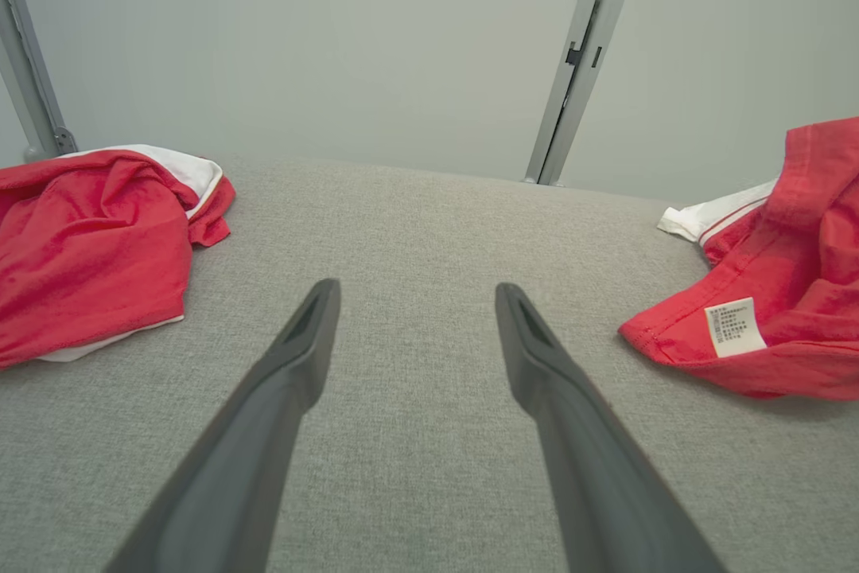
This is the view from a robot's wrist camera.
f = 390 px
distance camera to the label @ (736,337) (cm): 21.7
the label @ (736,337) breadth (cm): 2.6
depth at the garment @ (68,231) (cm): 21.6
